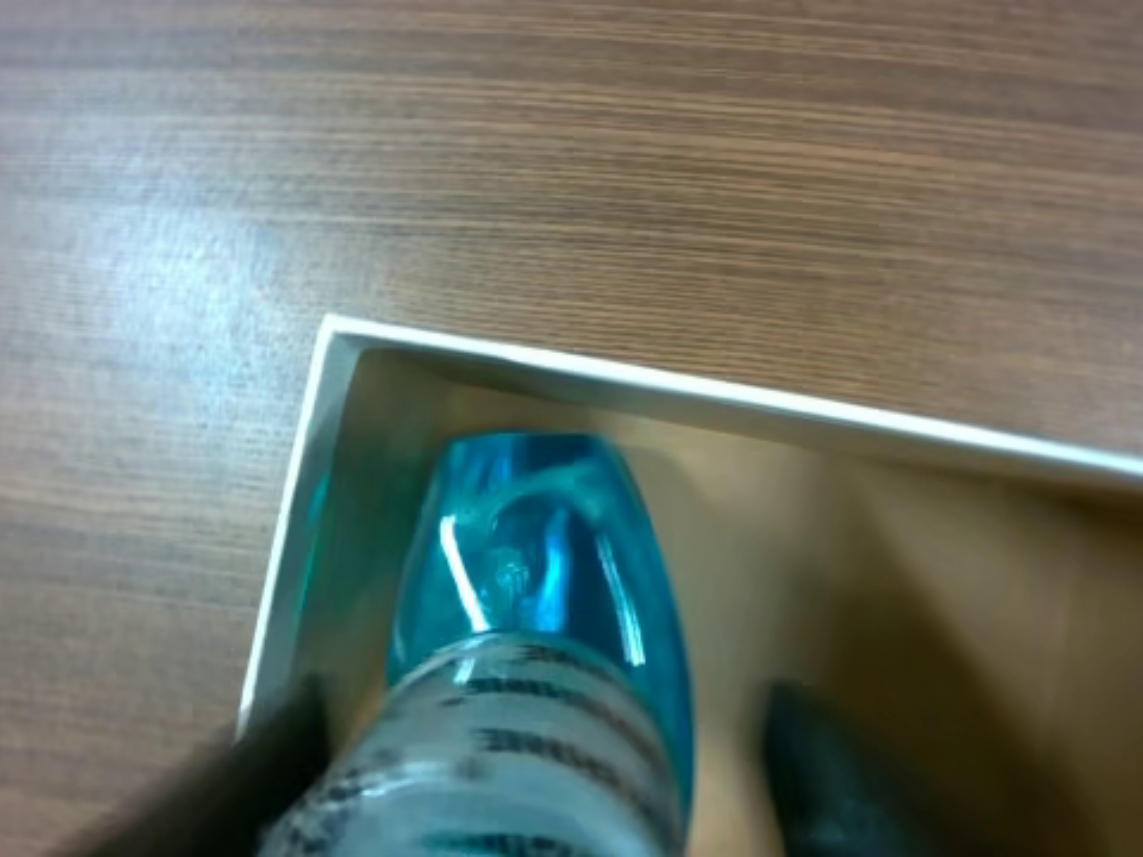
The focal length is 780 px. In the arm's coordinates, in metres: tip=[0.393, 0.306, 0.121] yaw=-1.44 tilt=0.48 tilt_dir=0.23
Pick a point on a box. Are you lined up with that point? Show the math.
Box: at (1046, 605)
Going straight down, the gripper lands at: (591, 569)
Error right in the picture ≈ 0.128 m
Error up in the picture ≈ -0.009 m
Picture right, in the arm's axes = (cos(yaw), sin(yaw)) = (cos(-1.44), sin(-1.44)) = (0.130, -0.991)
Picture up, in the arm's axes = (-sin(yaw), cos(yaw)) = (0.991, 0.130)
Move = error right * picture right + error up * picture up = 0.128 * (0.130, -0.991) + (-0.009) * (0.991, 0.130) = (0.008, -0.128) m
Goal = tip + move = (0.393, 0.306) + (0.008, -0.128) = (0.401, 0.178) m
Length of the move = sqrt(0.008^2 + (-0.128)^2) = 0.128 m
Lined up (within 0.02 m)? 0.128 >= 0.02, so no
